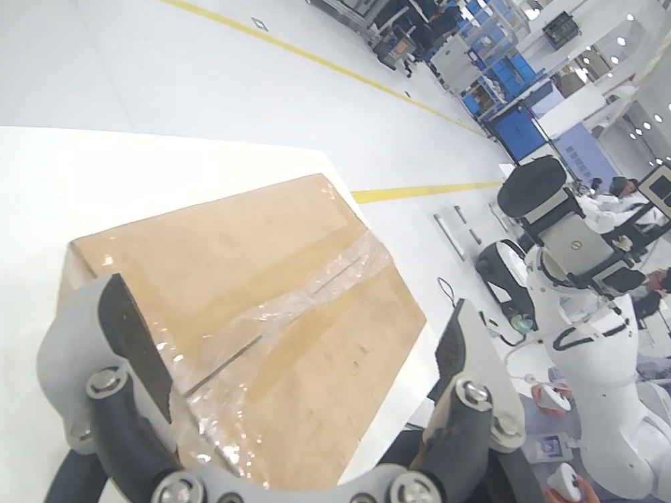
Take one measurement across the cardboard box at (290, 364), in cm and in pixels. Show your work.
Actual size ≈ 23.3 cm
Edge pixels: (174, 211), (355, 449)
Apparent size = √((355 - 174)² + (449 - 211)²) = 299 px
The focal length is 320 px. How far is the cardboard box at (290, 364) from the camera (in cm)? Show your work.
Depth = focal length × actual size / apparent size = 320 × 23.3 / 299 = 24.9 cm
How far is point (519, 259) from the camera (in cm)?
288.9
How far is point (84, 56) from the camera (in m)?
1.242
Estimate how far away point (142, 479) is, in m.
0.061
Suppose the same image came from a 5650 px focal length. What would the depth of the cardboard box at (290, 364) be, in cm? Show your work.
Depth = focal length × actual size / apparent size = 5650 × 23.3 / 299 = 440.3 cm
